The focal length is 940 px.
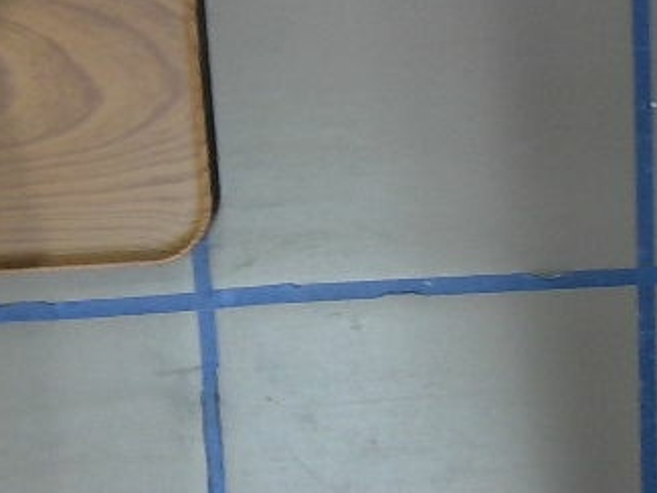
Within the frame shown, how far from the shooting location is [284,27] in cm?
50.0

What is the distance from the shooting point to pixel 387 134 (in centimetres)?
50.1

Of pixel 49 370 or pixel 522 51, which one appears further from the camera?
pixel 49 370

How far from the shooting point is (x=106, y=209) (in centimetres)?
52.1

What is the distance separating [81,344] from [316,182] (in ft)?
0.52

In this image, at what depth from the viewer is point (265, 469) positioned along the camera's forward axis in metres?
0.54

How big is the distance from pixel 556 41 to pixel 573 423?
0.688ft

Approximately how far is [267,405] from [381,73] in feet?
0.64

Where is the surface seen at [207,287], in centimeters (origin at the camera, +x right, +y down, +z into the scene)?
(-6.6, 2.3, 52.4)

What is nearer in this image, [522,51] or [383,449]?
[522,51]

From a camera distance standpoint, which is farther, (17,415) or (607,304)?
(17,415)

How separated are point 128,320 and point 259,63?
15.9 cm

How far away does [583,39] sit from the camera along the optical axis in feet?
1.58

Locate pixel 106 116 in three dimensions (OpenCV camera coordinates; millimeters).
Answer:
(-119, -70, 515)

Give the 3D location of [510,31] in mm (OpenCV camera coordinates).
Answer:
(96, -114, 487)

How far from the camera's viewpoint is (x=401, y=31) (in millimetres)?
493

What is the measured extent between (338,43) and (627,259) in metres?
0.20

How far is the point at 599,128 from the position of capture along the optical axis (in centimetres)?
48.8

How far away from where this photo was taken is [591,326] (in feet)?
1.65

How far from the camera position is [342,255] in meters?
0.51

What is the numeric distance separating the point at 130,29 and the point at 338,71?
0.370 ft
